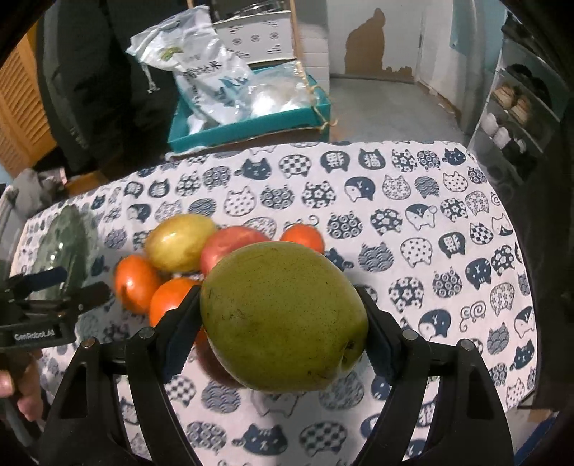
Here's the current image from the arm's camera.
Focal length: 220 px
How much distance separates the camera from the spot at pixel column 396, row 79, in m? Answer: 1.191 metres.
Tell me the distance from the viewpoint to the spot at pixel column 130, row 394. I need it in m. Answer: 0.156 metres.
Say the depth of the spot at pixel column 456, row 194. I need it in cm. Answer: 22.9 centimetres.
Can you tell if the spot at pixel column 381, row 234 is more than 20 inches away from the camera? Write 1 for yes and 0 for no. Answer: 0
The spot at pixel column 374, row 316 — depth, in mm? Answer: 80 millimetres.
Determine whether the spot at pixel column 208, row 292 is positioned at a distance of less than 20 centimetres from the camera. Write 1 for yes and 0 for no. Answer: 1
